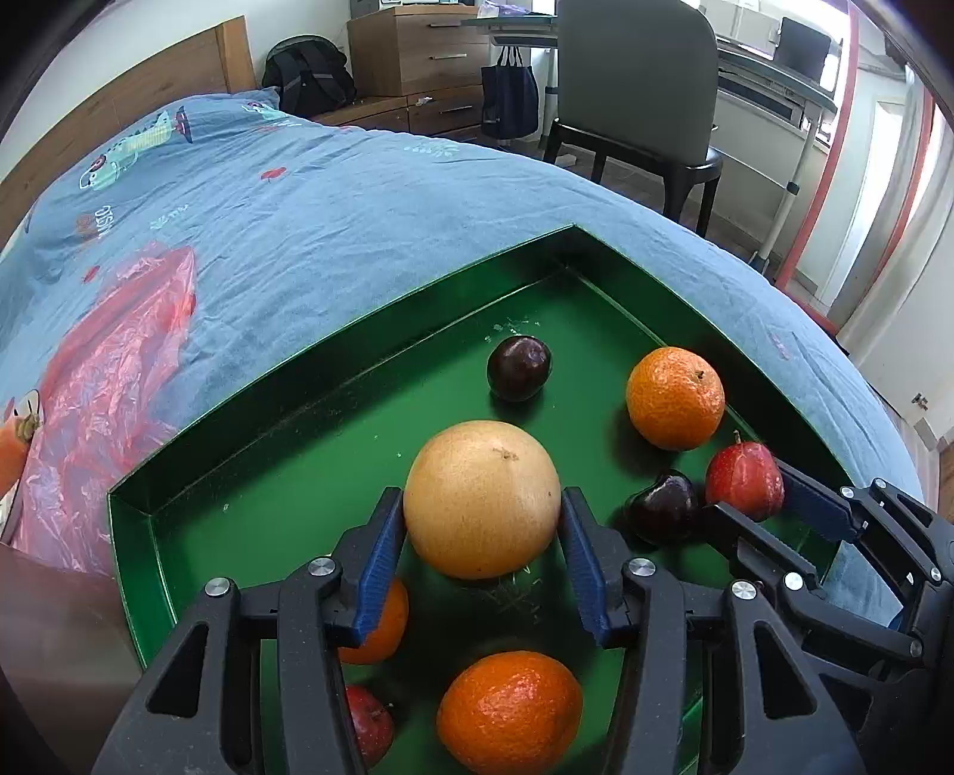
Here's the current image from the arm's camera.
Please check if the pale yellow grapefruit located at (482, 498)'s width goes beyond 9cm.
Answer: Nope
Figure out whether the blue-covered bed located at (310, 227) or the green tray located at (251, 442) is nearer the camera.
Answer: green tray
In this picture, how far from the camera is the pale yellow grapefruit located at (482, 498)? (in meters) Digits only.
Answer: 0.096
